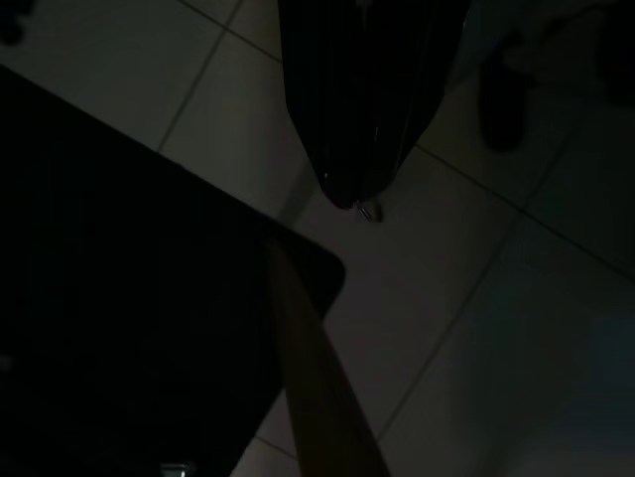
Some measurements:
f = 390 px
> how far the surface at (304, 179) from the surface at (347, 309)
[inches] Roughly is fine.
Approximately 10 inches.
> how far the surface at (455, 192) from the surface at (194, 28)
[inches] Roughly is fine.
Approximately 21 inches.
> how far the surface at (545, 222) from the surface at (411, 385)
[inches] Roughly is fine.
Approximately 15 inches.
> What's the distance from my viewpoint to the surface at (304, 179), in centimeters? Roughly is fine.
Approximately 70 centimeters.
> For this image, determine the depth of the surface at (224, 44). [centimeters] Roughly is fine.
Approximately 69 centimeters.
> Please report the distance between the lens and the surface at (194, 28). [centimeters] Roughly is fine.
Approximately 69 centimeters.
